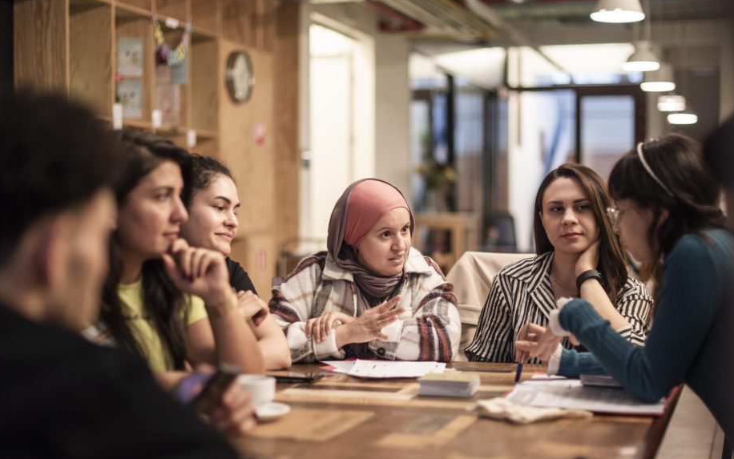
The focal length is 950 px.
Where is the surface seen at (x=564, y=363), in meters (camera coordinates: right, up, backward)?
(0.53, -0.36, -2.54)

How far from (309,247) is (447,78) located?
4.35 m

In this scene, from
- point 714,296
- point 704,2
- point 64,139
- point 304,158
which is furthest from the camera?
point 704,2

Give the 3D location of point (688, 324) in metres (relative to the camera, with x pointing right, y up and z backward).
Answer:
(0.70, -0.21, -2.06)

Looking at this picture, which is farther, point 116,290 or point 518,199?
point 518,199

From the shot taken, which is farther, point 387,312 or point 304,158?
point 304,158

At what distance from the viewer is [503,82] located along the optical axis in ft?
46.1

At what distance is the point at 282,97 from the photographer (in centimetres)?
855

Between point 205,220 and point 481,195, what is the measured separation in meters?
10.8

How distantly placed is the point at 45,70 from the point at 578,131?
1023 cm

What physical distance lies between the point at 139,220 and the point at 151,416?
1.18m

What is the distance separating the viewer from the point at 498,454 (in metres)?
1.74

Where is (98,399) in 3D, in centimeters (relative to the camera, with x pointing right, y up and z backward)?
(-30, -19, -106)

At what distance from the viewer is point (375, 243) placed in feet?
10.7

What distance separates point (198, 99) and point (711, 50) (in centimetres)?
925

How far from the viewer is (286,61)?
8548mm

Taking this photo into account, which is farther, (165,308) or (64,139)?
(165,308)

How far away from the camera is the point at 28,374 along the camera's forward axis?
3.38 ft

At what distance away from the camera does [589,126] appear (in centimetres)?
1451

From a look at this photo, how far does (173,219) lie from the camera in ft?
7.43

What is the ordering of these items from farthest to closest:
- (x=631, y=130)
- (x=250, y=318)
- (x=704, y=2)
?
(x=631, y=130), (x=704, y=2), (x=250, y=318)

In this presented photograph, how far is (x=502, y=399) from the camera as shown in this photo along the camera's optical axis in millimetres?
2252

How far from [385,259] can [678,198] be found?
1.27 meters
